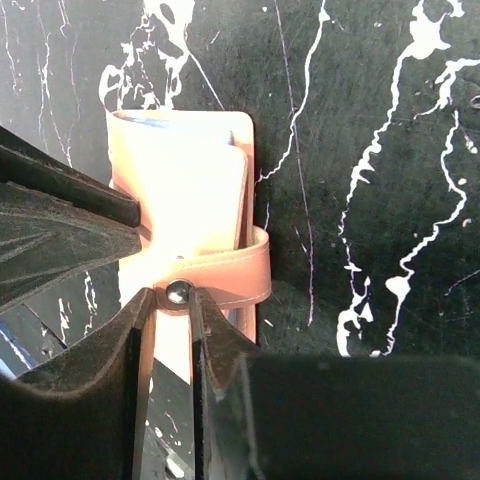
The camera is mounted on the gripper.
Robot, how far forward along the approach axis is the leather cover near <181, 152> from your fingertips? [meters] 0.044 m
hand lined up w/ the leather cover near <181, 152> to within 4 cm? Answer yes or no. Yes
